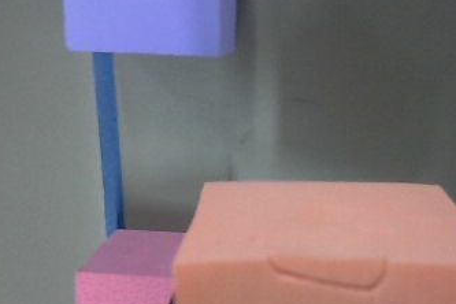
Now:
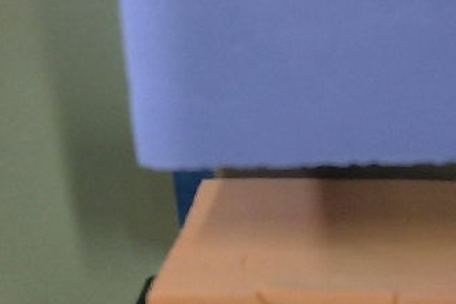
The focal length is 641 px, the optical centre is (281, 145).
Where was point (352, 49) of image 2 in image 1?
[145, 8]
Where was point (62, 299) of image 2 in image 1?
[33, 143]
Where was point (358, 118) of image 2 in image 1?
[147, 33]
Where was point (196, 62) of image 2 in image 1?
[91, 8]
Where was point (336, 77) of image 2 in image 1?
[139, 17]
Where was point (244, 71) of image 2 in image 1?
[107, 13]
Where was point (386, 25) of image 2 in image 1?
[157, 0]
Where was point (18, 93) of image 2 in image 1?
[21, 32]
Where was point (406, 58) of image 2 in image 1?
[164, 12]
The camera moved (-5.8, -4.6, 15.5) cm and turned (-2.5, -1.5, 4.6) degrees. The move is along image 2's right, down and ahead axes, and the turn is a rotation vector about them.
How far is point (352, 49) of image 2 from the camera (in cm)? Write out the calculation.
Match in image 1: (145, 8)
Lens distortion: small
Without the rotation = (145, 8) rotated by (2.5, 1.5, -4.6) degrees = (149, -10)
Shift in x = 149 - 352 = -203 px
Pixels from centre = 149 - 281 = -132 px
Depth = (focal length * move right - pixels from centre * move ahead) / shift = (641 * (-5.8) - (-132) * 15.5) / (-203) = (-3717.8 - (-2046)) / (-203) = -1671.8 / (-203) = 8.2 cm
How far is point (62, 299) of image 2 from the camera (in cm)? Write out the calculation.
Match in image 1: (33, 143)
Lens distortion: small
Without the rotation = (33, 143) rotated by (2.5, 1.5, -4.6) degrees = (52, 134)
Shift in y = 134 - 299 = -165 px
Pixels from centre = 134 - 145 = -11 px
Depth = (focal length * move down - pixels from centre * move ahead) / shift = (641 * (-4.6) - (-11) * 15.5) / (-165) = (-2948.6 - (-170.5)) / (-165) = -2778.1 / (-165) = 16.8 cm
